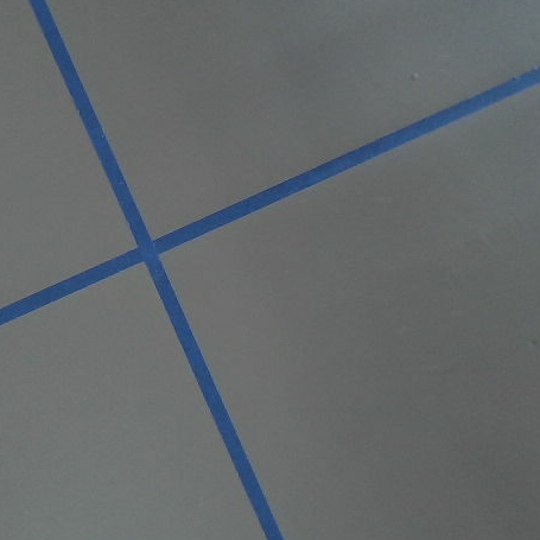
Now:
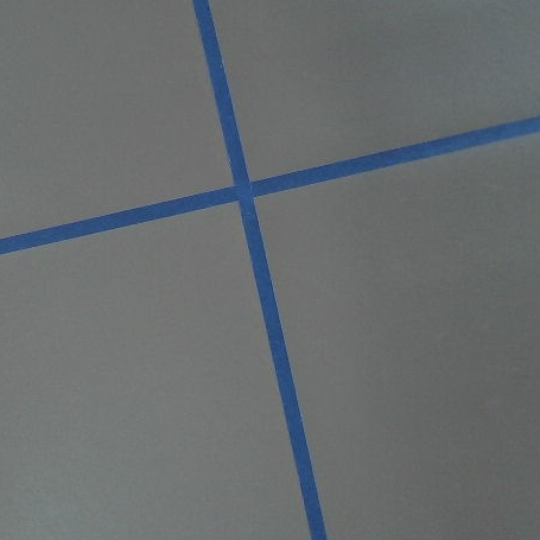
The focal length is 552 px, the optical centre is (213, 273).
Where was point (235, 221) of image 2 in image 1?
[145, 281]
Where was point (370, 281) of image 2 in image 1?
[286, 312]
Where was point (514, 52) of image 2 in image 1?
[375, 69]
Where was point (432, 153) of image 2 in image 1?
[319, 179]
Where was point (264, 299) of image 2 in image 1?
[188, 351]
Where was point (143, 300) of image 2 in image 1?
[71, 376]
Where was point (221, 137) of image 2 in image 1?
[115, 203]
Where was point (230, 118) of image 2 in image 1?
[120, 183]
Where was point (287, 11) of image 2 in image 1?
[154, 71]
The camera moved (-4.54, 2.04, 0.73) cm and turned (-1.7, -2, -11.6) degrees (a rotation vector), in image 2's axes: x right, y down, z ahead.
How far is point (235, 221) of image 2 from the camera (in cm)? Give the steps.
Match in image 1: (145, 281)
Lens distortion: small
Without the rotation = (145, 281) rotated by (1.7, 2, 11.6) degrees = (166, 253)
Parallax in x = 166 − 235 = -69 px
Pixels from centre = 166 − 213 = -47 px
Depth = (focal length × move right − pixels from centre × move ahead) ÷ parallax = (552 × (-4.54) − (-47) × 0.73) ÷ (-69) = (-2506.08 − (-34.31)) ÷ (-69) = -2471.77 ÷ (-69) = 35.8 cm
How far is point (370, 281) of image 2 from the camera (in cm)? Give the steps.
Match in image 1: (286, 312)
Lens distortion: small
Without the rotation = (286, 312) rotated by (1.7, 2, 11.6) degrees = (298, 312)
Parallax in x = 298 − 370 = -72 px
Pixels from centre = 298 − 213 = 85 px
Depth = (focal length × move right − pixels from centre × move ahead) ÷ parallax = (552 × (-4.54) − 85 × 0.73) ÷ (-72) = (-2506.08 − 62.05) ÷ (-72) = -2568.13 ÷ (-72) = 35.7 cm
